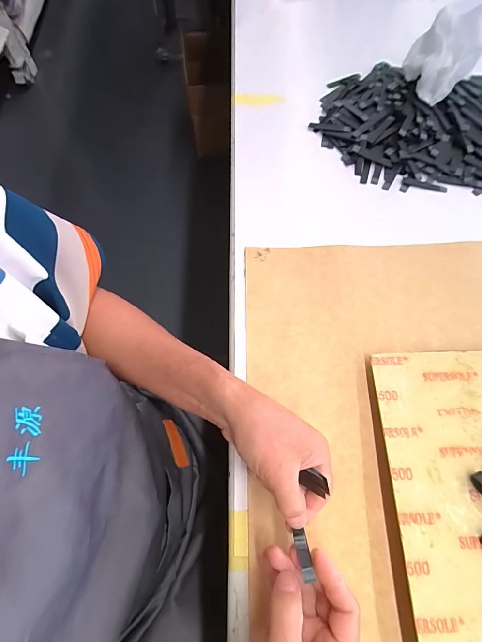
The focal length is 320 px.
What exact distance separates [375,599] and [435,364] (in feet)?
0.73

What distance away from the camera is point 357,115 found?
463mm

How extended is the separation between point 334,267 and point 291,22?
1.840 feet

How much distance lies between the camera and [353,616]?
20.3 cm

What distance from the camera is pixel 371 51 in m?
0.70

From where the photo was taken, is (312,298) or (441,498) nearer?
(441,498)

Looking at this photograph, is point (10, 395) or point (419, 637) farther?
point (419, 637)

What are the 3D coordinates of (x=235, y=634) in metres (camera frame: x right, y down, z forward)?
(-0.004, 0.262, 0.244)

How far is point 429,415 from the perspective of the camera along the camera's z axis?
296 millimetres

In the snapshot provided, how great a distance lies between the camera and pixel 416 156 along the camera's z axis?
43.3cm

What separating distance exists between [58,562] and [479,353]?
0.40 m

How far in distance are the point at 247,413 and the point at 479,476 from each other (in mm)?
214

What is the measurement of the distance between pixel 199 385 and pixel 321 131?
408 millimetres

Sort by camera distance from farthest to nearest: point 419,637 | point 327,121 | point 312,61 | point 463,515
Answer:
point 312,61 > point 327,121 > point 463,515 > point 419,637

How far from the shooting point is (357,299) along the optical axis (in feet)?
1.21

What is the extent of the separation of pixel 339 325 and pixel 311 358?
5.2cm

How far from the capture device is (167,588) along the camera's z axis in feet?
1.19

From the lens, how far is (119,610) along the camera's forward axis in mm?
236

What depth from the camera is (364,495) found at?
0.28 m

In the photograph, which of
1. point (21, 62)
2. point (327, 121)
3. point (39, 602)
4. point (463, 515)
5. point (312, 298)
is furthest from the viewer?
point (21, 62)

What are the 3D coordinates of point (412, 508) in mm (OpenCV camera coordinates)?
(150, 165, 260)

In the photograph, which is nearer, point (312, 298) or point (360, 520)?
point (360, 520)

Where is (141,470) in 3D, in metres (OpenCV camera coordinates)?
(-0.092, 0.141, 0.289)
